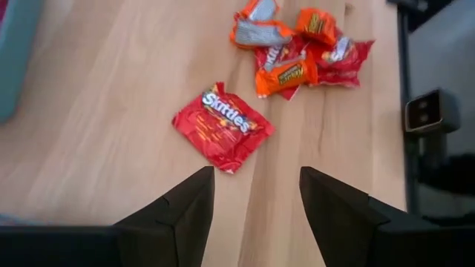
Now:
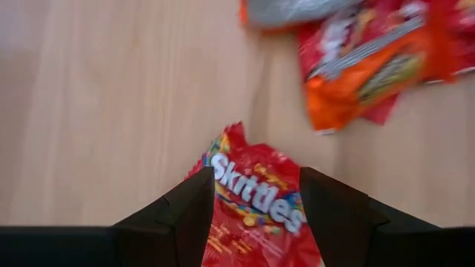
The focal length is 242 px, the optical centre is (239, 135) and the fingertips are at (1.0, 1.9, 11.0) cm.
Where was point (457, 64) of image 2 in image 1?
[319, 79]
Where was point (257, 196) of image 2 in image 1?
[228, 113]
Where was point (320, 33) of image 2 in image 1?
[267, 52]
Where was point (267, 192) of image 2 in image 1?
[233, 112]
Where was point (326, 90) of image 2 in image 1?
[265, 75]
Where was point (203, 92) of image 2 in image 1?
[206, 64]
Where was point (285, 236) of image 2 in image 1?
[239, 133]
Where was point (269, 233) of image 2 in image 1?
[231, 130]
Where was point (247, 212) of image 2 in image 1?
[222, 119]
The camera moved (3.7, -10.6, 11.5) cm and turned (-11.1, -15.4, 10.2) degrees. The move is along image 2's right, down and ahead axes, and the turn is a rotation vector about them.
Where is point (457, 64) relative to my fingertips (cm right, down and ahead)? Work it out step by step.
In image 1: (319, 79)
Lens distortion: small
Without the rotation = (319, 79) rotated by (11.1, 15.4, -10.2) degrees = (391, -9)
Shift in y = -9 - 64 = -73 px
Pixels from centre = -9 - 135 = -144 px
Depth = (focal length * move down - pixels from centre * move ahead) / shift = (242 * (-10.6) - (-144) * 11.5) / (-73) = (-2565.2 - (-1656)) / (-73) = -909.2 / (-73) = 12.5 cm
Right of the camera = (x - centre x) * depth / focal length = (457 - 239) * 12.5 / 242 = 11.3 cm
Down from the camera = (y - centre y) * depth / focal length = (64 - 135) * 12.5 / 242 = -3.7 cm
From the fingertips = (right, down, depth) - fingertips = (11.3, -3.7, 12.5) - (1.0, 1.9, 11.0) = (10.3, -5.6, 1.5) cm
Between the fingers? no
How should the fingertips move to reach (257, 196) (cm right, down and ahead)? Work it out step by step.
In image 1: (228, 113)
Lens distortion: small
Without the rotation = (228, 113) rotated by (11.1, 15.4, -10.2) degrees = (286, 60)
Shift in y = 60 - 196 = -136 px
Pixels from centre = 60 - 135 = -75 px
Depth = (focal length * move down - pixels from centre * move ahead) / shift = (242 * (-10.6) - (-75) * 11.5) / (-136) = (-2565.2 - (-862.5)) / (-136) = -1702.7 / (-136) = 12.5 cm
Right of the camera = (x - centre x) * depth / focal length = (257 - 239) * 12.5 / 242 = 0.9 cm
Down from the camera = (y - centre y) * depth / focal length = (196 - 135) * 12.5 / 242 = 3.2 cm
From the fingertips = (right, down, depth) - fingertips = (0.9, 3.2, 12.5) - (1.0, 1.9, 11.0) = (-0.1, 1.3, 1.5) cm
Between the fingers? maybe
